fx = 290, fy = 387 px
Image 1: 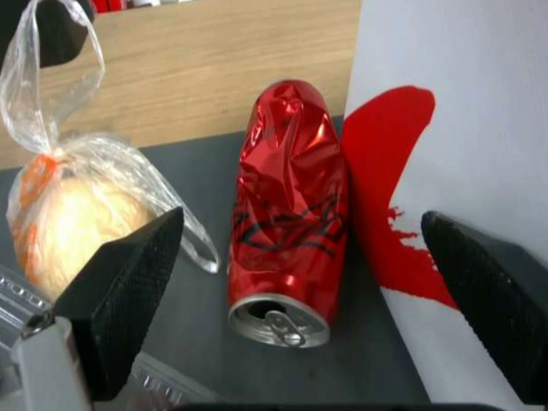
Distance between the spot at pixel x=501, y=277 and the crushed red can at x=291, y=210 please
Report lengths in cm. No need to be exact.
10 cm

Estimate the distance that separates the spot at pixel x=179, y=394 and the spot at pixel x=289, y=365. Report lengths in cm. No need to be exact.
6 cm

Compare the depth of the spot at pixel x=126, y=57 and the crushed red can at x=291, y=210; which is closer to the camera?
the crushed red can at x=291, y=210

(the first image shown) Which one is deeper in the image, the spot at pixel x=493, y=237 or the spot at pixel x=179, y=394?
the spot at pixel x=179, y=394

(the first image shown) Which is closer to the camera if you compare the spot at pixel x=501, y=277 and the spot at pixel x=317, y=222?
the spot at pixel x=501, y=277

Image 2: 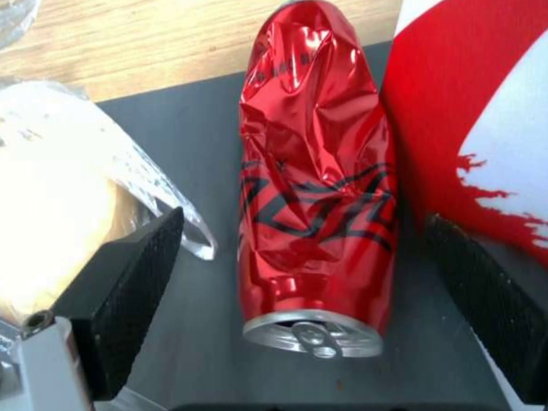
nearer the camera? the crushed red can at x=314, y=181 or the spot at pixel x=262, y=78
the crushed red can at x=314, y=181

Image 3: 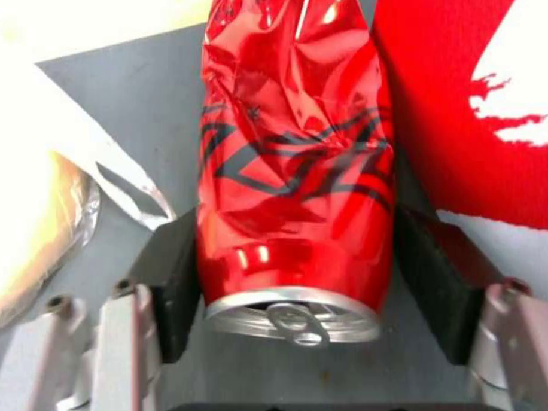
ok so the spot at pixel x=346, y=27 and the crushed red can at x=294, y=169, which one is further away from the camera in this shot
the spot at pixel x=346, y=27

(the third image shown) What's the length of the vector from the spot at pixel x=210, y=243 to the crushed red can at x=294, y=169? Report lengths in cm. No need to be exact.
3 cm

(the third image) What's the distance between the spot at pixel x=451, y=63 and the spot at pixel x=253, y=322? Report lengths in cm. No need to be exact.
9 cm

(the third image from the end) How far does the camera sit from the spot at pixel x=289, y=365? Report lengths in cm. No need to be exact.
17 cm

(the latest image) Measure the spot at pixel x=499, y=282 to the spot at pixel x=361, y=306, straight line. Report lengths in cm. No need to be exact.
4 cm

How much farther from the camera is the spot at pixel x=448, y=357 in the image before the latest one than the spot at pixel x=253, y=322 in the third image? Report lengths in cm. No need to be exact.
4 cm

